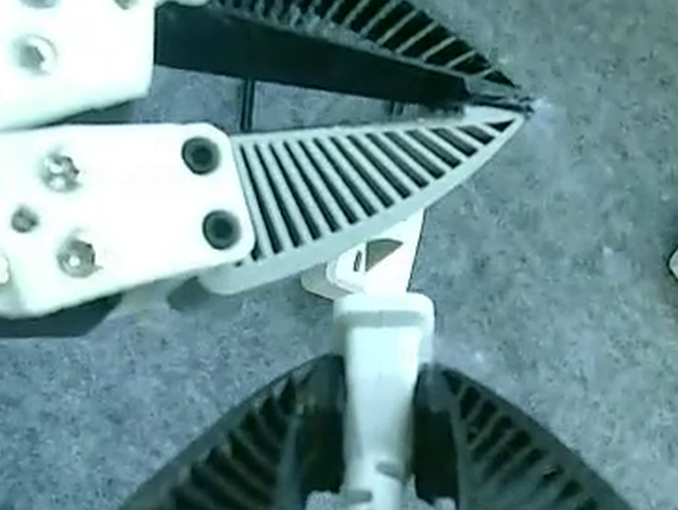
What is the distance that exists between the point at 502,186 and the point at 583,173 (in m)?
0.035

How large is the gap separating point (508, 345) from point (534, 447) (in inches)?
7.43

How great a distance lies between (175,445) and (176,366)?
0.88 inches

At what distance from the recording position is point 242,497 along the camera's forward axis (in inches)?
3.78

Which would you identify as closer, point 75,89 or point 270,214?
point 75,89

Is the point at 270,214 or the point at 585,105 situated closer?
the point at 270,214

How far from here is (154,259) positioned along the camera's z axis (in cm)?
11.0

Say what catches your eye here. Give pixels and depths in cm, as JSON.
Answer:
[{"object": "white plug", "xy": [379, 456], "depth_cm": 11.7}]

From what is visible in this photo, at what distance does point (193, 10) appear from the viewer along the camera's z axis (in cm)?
12.7

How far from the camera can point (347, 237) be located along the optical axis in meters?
0.134

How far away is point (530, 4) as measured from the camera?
0.316 m

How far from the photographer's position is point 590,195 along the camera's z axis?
0.306 m

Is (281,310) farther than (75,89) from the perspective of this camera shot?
Yes

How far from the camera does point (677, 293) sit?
30.8cm

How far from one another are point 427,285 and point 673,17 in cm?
16.1

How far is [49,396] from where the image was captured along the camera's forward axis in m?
0.250

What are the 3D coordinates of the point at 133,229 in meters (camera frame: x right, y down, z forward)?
(-0.025, -0.003, 0.108)

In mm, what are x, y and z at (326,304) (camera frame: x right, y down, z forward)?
(-4, 16, 274)
